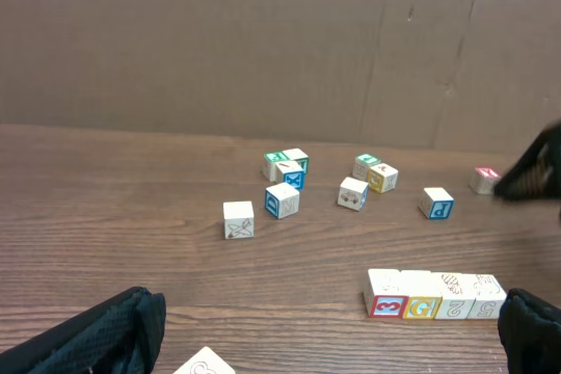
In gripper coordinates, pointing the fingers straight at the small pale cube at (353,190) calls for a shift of 0.044 metres to the right and 0.121 metres down.
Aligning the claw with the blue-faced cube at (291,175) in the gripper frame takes 0.037 metres to the left and 0.113 metres down.
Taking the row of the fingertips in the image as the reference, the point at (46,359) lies below it.
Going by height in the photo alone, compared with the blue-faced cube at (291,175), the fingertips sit lower.
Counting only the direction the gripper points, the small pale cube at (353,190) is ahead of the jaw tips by 0.317 metres.
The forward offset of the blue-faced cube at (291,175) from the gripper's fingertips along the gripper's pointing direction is 0.348 metres.
